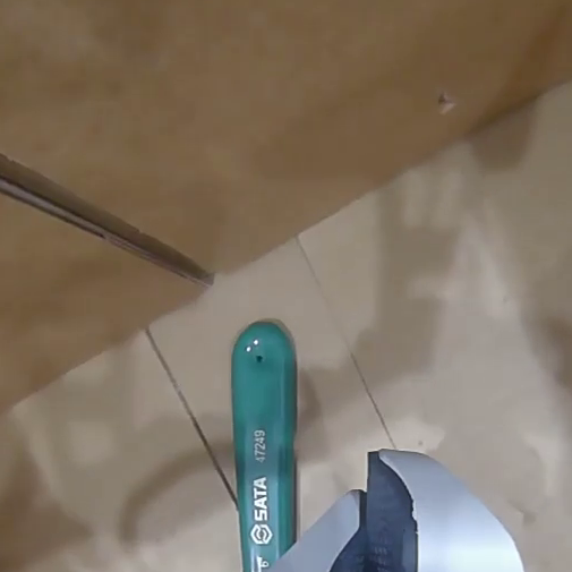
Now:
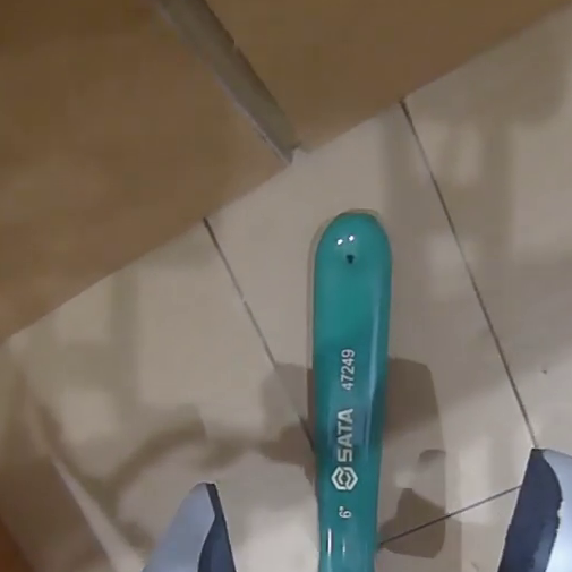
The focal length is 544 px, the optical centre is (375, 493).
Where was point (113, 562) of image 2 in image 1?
out of view
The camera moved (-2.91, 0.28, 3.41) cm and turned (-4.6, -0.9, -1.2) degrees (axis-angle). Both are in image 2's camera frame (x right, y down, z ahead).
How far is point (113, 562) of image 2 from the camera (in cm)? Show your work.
Match in image 1: out of view, so can't triangulate
Estimated depth: about 19.1 cm
